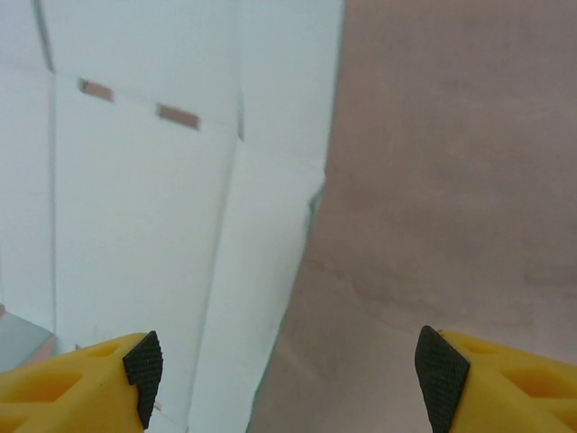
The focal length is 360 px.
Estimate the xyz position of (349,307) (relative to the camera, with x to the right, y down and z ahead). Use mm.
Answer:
(40, 56, 220)

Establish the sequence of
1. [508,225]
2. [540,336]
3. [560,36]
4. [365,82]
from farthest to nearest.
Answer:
[365,82] > [560,36] > [508,225] > [540,336]

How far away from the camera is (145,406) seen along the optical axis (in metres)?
0.08

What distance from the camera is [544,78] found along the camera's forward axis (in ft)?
0.69

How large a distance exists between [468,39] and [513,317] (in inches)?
7.69

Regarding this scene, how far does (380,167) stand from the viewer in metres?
0.25

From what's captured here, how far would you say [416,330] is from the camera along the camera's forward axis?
194 millimetres

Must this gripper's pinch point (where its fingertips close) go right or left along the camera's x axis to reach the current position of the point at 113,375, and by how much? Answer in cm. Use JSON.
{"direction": "left", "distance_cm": 3.5}

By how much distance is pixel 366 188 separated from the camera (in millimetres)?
248

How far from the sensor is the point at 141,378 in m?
0.08

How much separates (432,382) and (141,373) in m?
0.07

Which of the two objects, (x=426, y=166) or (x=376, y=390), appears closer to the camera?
(x=376, y=390)

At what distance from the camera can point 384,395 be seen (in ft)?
0.62

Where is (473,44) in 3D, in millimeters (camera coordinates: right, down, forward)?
(134, -122, 248)

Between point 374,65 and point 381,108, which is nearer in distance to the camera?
point 381,108

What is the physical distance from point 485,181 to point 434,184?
2.9 centimetres

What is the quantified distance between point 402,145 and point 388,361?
0.464ft

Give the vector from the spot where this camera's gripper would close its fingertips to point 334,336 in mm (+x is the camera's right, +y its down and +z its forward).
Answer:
(30, 38, 125)

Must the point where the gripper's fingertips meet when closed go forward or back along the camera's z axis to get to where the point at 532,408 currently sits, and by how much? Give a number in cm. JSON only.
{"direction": "back", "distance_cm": 3.7}

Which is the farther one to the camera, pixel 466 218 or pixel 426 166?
pixel 426 166

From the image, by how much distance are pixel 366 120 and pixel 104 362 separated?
0.811 ft

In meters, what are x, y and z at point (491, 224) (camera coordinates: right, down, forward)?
(0.115, 0.004, 0.195)

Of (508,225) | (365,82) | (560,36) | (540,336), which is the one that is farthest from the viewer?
(365,82)

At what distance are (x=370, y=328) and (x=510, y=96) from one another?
0.17 meters

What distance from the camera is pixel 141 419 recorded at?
8.2 centimetres

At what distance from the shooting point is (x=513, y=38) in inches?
9.17

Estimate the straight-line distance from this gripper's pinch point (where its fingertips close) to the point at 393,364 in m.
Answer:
0.12
